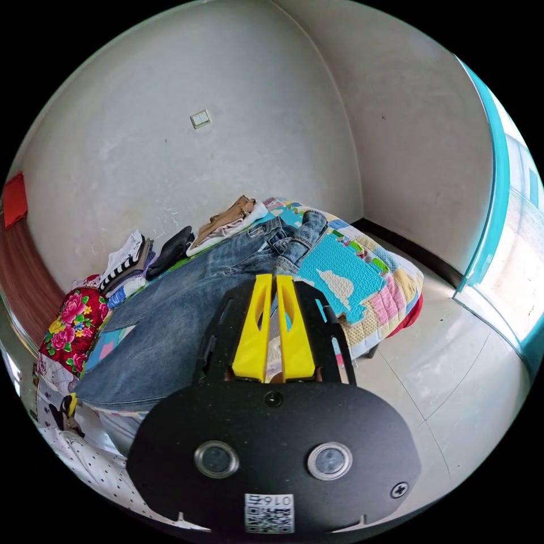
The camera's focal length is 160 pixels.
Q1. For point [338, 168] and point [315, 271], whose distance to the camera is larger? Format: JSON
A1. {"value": "point [338, 168]"}

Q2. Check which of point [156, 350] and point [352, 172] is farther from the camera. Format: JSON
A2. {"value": "point [352, 172]"}

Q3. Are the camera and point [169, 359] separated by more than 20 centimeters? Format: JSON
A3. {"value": true}

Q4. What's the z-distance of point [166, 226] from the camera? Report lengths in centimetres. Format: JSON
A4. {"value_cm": 95.3}

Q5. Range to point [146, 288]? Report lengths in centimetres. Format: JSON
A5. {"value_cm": 71.1}

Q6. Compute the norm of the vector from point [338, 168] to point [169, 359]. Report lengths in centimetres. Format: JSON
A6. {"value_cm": 163.2}

